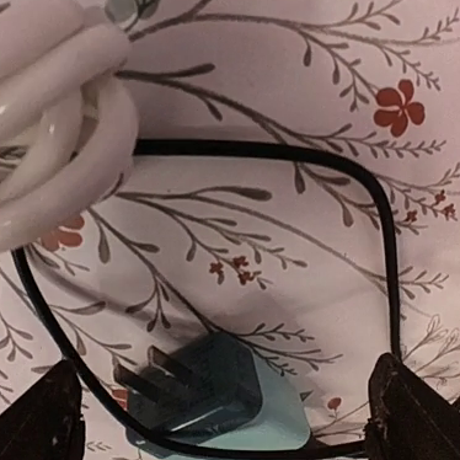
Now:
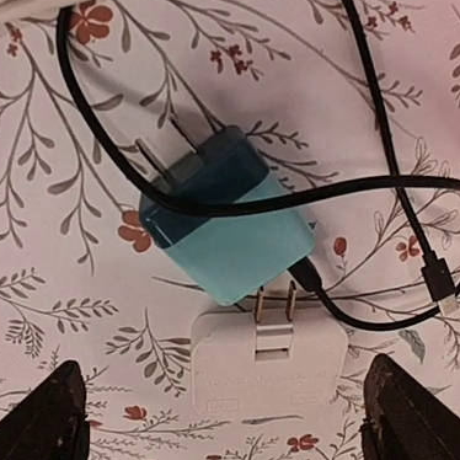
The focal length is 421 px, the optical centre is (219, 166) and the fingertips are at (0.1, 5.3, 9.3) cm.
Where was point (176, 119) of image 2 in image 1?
[168, 325]
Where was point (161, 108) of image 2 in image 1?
[151, 316]
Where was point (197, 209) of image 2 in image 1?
[193, 444]
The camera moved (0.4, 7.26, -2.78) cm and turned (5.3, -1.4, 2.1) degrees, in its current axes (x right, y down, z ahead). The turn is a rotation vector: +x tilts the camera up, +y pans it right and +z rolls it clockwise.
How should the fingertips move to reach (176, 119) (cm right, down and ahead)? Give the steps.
Same point in image 1: (168, 325)
Lens distortion: noticeable, but triangulation still works here
With the camera's turn undone = (168, 325) rotated by (-5.3, 1.4, -2.1) degrees = (183, 372)
Parallax in y = 372 - 119 = 253 px
Pixels from centre = 372 - 166 = 206 px
Depth = (focal length * move down - pixels from centre * move ahead) / parallax = (421 * 7.26 - 206 * (-2.78)) / 253 = (3056.46 - (-572.68)) / 253 = 3629.14 / 253 = 14.3 cm
Right of the camera = (x - centre x) * depth / focal length = (176 - 219) * 14.3 / 421 = -1.5 cm
Down from the camera = (y - centre y) * depth / focal length = (119 - 166) * 14.3 / 421 = -1.6 cm
From the fingertips = (right, down, depth) - fingertips = (-1.5, -1.6, 14.3) - (0.1, 5.3, 9.3) = (-1.6, -6.9, 5.0) cm
Would closing now pinch that exact spot? no
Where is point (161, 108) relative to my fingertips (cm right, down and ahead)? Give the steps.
Same point in image 1: (151, 316)
Lens distortion: small
With the camera's turn undone = (151, 316) rotated by (-5.3, 1.4, -2.1) degrees = (166, 363)
Parallax in y = 363 - 108 = 255 px
Pixels from centre = 363 - 166 = 197 px
Depth = (focal length * move down - pixels from centre * move ahead) / parallax = (421 * 7.26 - 197 * (-2.78)) / 255 = (3056.46 - (-547.66)) / 255 = 3604.12 / 255 = 14.1 cm
Right of the camera = (x - centre x) * depth / focal length = (161 - 219) * 14.1 / 421 = -1.9 cm
Down from the camera = (y - centre y) * depth / focal length = (108 - 166) * 14.1 / 421 = -1.9 cm
From the fingertips = (right, down, depth) - fingertips = (-1.9, -1.9, 14.1) - (0.1, 5.3, 9.3) = (-2.0, -7.2, 4.8) cm
Would closing now pinch that exact spot? no
